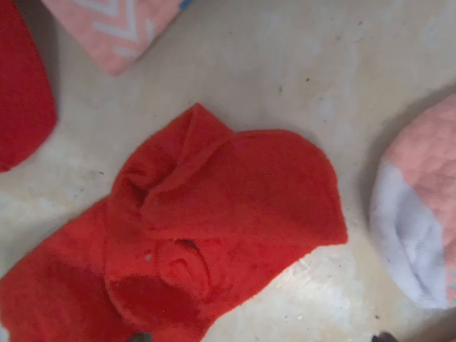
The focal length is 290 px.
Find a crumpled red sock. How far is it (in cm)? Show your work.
Location: (187, 225)
Edges: (100, 200), (208, 329)
Span in pixels = sqrt((208 - 100)^2 + (329 - 200)^2) = 168 px
Real span: about 7.4 cm
Distance = focal length * real span / span in pixels = 290 * 7.4 / 168 = 12.8 cm
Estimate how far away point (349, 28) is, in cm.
11.9
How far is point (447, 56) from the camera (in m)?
0.125
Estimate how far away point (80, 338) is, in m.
0.115
